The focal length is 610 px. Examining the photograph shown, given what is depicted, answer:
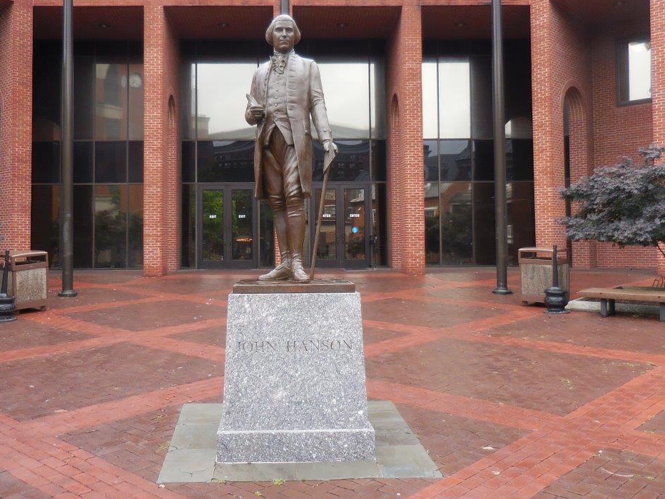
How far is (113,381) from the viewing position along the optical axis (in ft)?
22.1

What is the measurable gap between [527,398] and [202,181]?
17225mm

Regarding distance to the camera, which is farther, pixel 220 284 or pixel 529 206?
pixel 529 206

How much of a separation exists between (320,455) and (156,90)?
53.0ft

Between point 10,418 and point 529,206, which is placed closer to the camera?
point 10,418

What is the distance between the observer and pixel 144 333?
31.6 feet

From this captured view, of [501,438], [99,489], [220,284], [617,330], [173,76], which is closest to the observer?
[99,489]

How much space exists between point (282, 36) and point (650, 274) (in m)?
17.3

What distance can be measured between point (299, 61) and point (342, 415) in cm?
298

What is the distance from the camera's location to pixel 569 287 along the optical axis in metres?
14.3

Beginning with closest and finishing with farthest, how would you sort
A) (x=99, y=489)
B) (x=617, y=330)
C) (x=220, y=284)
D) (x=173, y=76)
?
(x=99, y=489) → (x=617, y=330) → (x=220, y=284) → (x=173, y=76)

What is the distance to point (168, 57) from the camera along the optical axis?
19.3 meters

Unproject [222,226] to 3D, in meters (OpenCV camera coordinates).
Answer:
(-3.94, -0.82, 21.72)

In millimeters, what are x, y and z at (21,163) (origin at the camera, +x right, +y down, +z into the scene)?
(-9556, -2641, 18171)

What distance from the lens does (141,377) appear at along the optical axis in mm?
6913

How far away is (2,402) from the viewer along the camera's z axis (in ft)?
19.3

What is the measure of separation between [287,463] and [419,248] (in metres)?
15.3

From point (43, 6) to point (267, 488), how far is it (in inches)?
746

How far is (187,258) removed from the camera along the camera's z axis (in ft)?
71.5

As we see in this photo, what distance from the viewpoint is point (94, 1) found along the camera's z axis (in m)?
18.1

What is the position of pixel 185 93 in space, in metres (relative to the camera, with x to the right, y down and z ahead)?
(-5.32, -5.64, 21.62)

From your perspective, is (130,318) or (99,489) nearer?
(99,489)

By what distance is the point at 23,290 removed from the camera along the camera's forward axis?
11583mm
